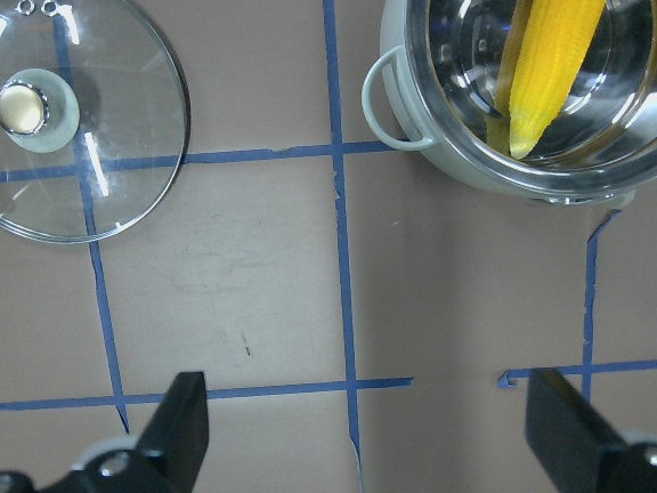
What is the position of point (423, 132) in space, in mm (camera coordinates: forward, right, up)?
(373, 66, 79)

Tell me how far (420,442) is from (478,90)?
351 mm

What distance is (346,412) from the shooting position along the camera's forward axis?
546mm

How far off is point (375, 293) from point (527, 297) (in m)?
0.148

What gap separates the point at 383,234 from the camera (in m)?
0.509

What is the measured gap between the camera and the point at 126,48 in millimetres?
475

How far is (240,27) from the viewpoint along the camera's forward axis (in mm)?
472

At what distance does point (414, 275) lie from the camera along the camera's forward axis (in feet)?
1.696

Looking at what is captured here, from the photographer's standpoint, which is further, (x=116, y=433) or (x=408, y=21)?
(x=116, y=433)

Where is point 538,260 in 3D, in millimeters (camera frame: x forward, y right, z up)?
(514, 203, -14)

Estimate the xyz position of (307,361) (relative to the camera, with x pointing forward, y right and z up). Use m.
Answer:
(0.535, -0.021, -0.115)

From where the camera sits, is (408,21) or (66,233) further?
(66,233)

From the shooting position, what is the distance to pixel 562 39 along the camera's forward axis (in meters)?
0.385

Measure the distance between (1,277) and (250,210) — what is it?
9.96 inches

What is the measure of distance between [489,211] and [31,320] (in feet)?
1.507

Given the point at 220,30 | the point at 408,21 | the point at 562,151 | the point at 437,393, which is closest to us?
the point at 408,21

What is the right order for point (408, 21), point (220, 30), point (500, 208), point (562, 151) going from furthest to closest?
point (500, 208)
point (220, 30)
point (562, 151)
point (408, 21)

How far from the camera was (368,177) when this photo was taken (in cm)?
49.9

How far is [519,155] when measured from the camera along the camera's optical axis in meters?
0.425

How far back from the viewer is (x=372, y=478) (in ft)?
1.838

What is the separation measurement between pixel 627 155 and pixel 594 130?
57 millimetres

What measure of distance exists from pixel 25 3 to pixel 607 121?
1.638ft
